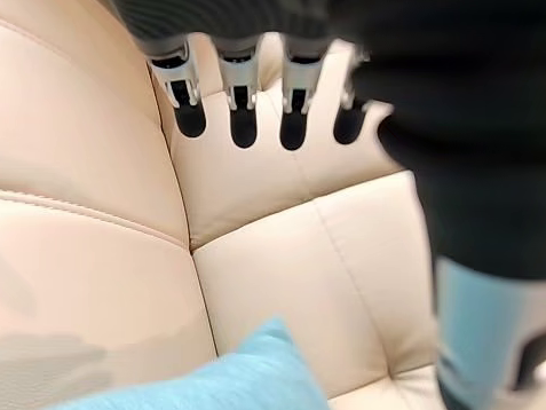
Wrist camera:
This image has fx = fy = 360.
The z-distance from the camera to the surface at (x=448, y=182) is 61 mm.
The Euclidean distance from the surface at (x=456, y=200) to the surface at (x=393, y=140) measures 16 mm.
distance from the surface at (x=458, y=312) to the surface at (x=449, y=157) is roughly 42 mm
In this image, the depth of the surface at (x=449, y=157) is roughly 58 mm.
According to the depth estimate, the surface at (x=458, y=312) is 81 mm from the camera.
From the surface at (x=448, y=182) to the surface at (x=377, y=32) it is 28 mm.
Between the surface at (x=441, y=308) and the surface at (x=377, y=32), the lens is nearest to the surface at (x=377, y=32).
